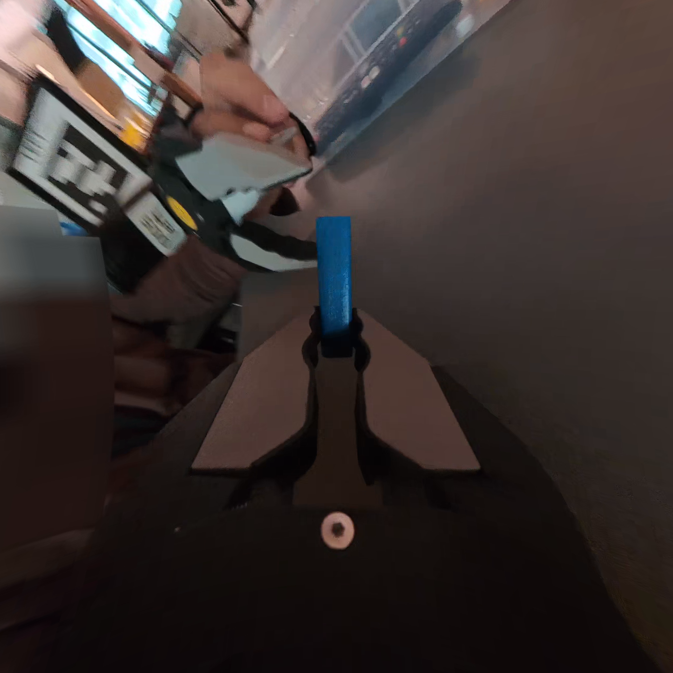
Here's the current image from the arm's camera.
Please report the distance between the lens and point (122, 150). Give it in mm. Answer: 638mm.
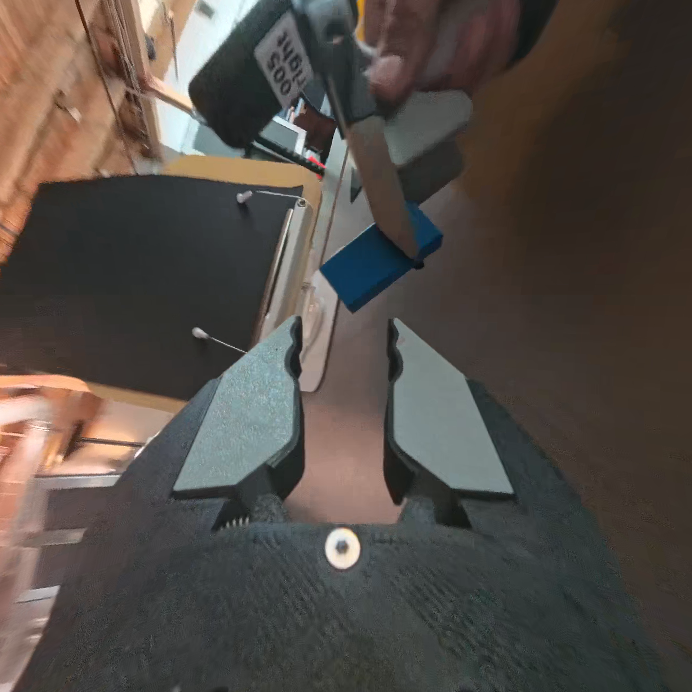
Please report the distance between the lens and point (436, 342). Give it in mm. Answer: 210mm.
